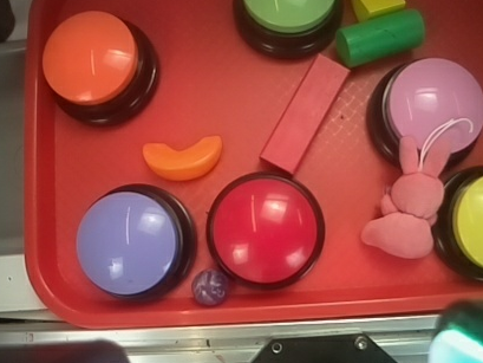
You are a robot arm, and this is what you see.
Taking the pink plush bunny as the starting point, is the green cylinder up or down in the frame?
Answer:
up
Along the camera's axes, how far is it from the red button @ column 266, row 228 to the purple button @ column 128, row 244 in each of left/right, up/down and forward/back?
Answer:
9.2 cm left; 1.0 cm down; 0.7 cm back
If the green cylinder were picked up and set down at the red button @ column 266, row 228, which way would it have moved across the image: left or right?
Answer:
left
For horizontal centring in the photo, must the red tray @ column 49, row 148 travel left or right?
Answer:
right
Compared to the purple button @ column 128, row 244, does the red block @ column 305, row 114 lie to the left or the right in this wrist-camera image?
Answer:
right
